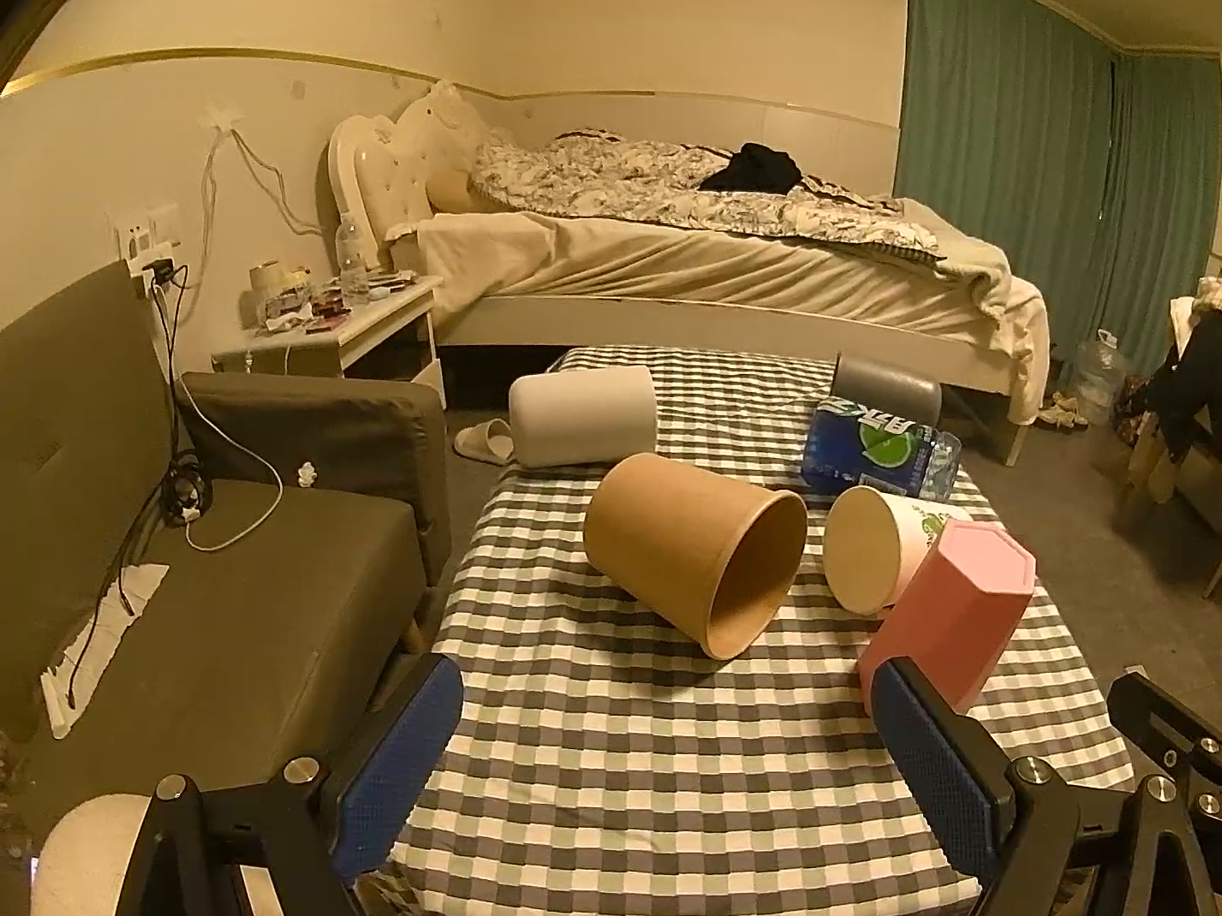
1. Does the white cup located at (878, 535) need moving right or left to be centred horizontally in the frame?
left
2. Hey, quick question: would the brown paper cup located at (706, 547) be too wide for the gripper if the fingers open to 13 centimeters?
no
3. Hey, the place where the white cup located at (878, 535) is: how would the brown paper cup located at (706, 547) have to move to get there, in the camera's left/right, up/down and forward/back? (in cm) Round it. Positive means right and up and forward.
(10, 0, 5)
